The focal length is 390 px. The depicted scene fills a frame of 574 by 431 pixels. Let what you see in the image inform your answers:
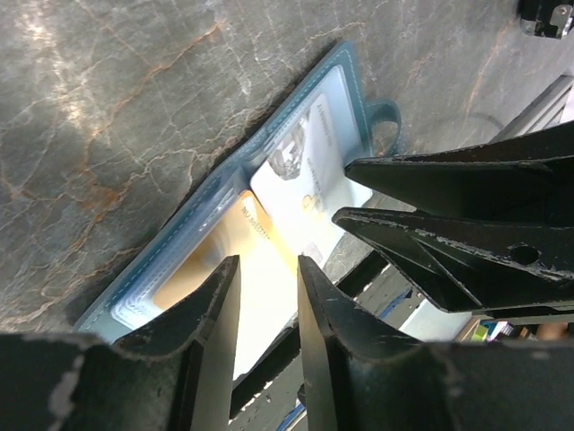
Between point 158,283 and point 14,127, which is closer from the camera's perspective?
point 14,127

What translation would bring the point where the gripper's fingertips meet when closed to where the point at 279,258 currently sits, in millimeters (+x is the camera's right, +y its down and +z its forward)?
(4, 1, 36)

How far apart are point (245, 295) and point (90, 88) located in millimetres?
107

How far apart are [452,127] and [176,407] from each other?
0.308 meters

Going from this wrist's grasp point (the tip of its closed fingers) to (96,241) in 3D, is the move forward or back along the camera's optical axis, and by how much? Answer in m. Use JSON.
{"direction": "back", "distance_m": 0.026}

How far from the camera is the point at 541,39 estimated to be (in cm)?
38.8

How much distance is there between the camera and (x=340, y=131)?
0.607 feet

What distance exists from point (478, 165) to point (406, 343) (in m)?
0.126

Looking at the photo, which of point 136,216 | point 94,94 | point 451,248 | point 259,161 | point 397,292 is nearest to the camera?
point 94,94

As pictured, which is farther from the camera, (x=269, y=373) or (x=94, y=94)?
(x=269, y=373)

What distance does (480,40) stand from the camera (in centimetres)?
28.2

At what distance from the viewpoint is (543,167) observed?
16.1cm

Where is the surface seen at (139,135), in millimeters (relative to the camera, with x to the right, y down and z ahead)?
(-46, -25, 120)

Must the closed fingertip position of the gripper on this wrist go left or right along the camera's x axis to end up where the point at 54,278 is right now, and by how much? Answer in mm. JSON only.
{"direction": "left", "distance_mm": 65}

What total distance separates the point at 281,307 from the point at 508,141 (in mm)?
132

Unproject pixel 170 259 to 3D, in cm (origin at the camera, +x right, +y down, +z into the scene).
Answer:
(-4.3, 1.6, 14.1)

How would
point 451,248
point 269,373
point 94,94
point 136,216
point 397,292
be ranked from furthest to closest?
point 397,292
point 269,373
point 451,248
point 136,216
point 94,94

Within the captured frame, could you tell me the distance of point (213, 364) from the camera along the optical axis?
3.01 inches

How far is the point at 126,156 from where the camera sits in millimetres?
120

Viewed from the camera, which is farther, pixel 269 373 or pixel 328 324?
pixel 269 373

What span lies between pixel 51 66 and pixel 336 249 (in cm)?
18.3

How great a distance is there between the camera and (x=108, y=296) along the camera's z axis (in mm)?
132

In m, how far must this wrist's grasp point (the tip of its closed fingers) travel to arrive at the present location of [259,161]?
0.041

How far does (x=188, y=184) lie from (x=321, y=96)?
0.068 metres

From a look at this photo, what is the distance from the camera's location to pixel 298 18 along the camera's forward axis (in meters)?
0.150

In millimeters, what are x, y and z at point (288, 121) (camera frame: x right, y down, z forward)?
(0, -37, 155)

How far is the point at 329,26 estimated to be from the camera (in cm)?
16.4
